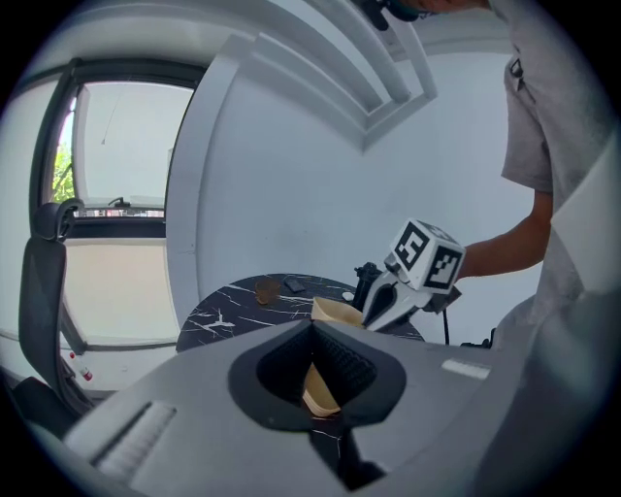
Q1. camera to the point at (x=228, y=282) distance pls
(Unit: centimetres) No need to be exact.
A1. Depth: 61 centimetres.

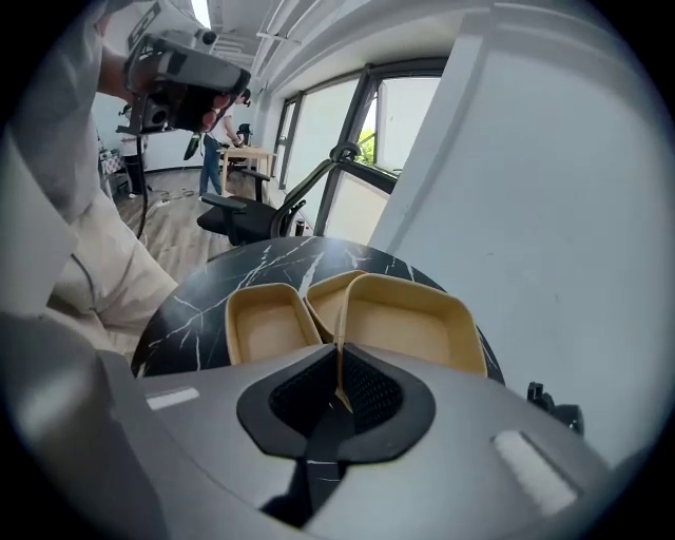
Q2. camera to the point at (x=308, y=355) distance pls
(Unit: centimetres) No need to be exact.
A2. Depth: 9 centimetres.

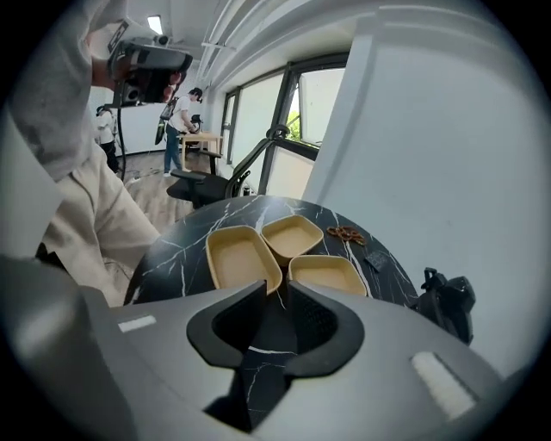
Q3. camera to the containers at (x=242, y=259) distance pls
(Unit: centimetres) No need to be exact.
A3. Depth: 28 centimetres.

